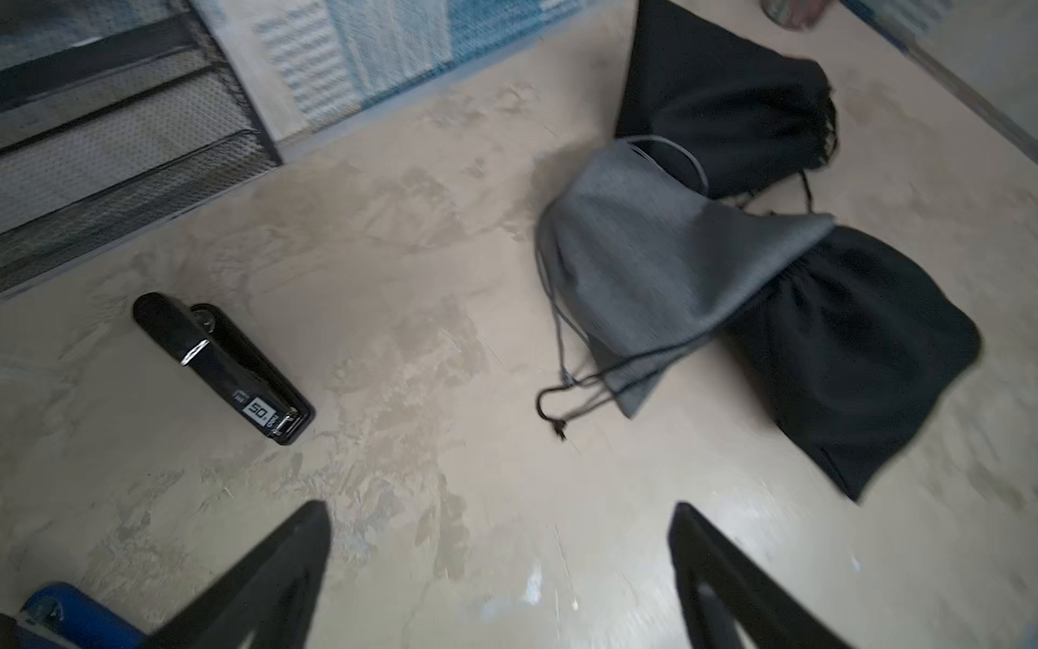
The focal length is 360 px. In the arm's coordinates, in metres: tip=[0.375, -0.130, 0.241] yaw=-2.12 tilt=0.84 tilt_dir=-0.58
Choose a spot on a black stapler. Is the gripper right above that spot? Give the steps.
Black stapler: at (219, 365)
Going straight down, the gripper lands at: (495, 482)
Offset right in the picture ≈ -0.210 m
Offset up in the picture ≈ 0.081 m
Picture right, in the arm's axes = (cos(yaw), sin(yaw)) = (cos(-2.12), sin(-2.12)) = (-0.522, -0.853)
Picture up, in the arm's axes = (-sin(yaw), cos(yaw)) = (0.853, -0.522)
Move = offset right * picture right + offset up * picture up = -0.210 * (-0.522, -0.853) + 0.081 * (0.853, -0.522) = (0.179, 0.137) m
New position = tip + move = (0.375, -0.130) + (0.179, 0.137) = (0.554, 0.007) m
Length of the move = sqrt(0.179^2 + 0.137^2) = 0.225 m
Lined up (within 0.02 m)? 0.225 >= 0.02, so no
